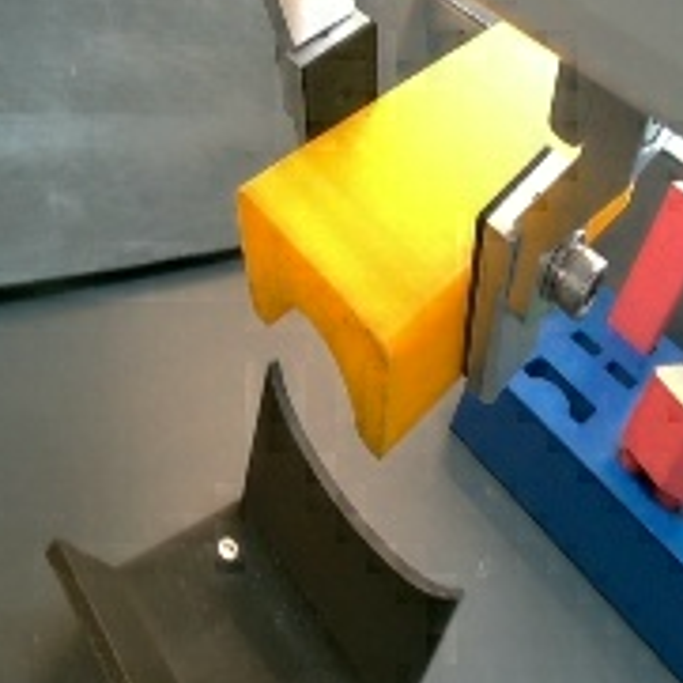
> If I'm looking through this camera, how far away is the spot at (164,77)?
45.6 cm
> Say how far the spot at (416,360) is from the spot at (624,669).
29.0 cm
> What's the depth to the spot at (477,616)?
31.6 cm
